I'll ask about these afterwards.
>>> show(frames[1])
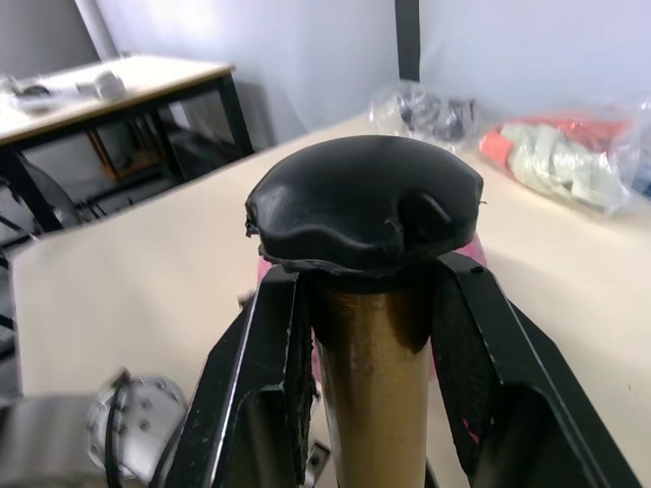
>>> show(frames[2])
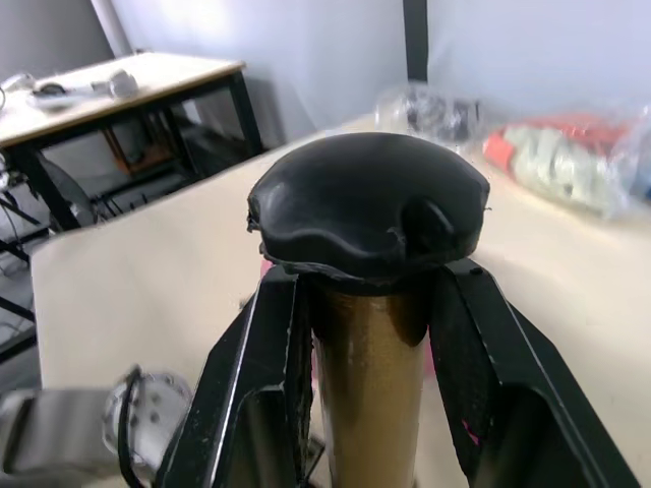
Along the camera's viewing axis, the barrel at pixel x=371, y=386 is 9 centimeters out.
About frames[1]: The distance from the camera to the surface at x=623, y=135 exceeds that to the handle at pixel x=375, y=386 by 39 centimeters.
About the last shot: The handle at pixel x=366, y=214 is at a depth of 7 centimeters.
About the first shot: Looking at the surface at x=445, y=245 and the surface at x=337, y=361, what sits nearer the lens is the surface at x=445, y=245.
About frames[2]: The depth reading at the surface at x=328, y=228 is 6 centimeters.
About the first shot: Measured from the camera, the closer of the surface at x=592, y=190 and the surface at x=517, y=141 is the surface at x=592, y=190.
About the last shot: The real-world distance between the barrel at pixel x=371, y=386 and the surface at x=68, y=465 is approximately 26 centimeters.
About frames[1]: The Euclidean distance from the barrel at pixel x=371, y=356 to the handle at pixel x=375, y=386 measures 1 centimeter.
